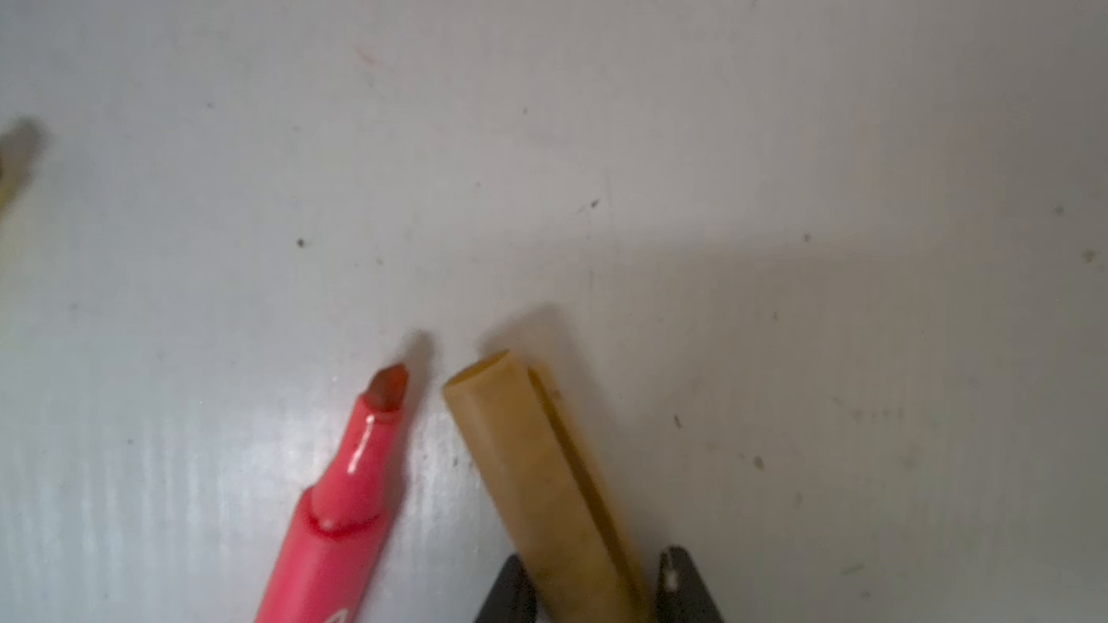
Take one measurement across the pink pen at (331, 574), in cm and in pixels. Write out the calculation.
Physical size ≈ 1.5 cm
Edge pixels: (279, 555), (367, 587)
Size in pixels = sqrt((367 - 279)^2 + (587 - 555)^2) = 94 px
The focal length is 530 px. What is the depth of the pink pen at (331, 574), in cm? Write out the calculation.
Depth = focal length * physical size / size in pixels = 530 * 1.5 / 94 = 8.5 cm
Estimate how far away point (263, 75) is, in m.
0.08
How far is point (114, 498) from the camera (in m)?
0.09
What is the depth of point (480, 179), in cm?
8.7
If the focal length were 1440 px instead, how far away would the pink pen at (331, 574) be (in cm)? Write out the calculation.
Depth = focal length * physical size / size in pixels = 1440 * 1.5 / 94 = 23.0 cm
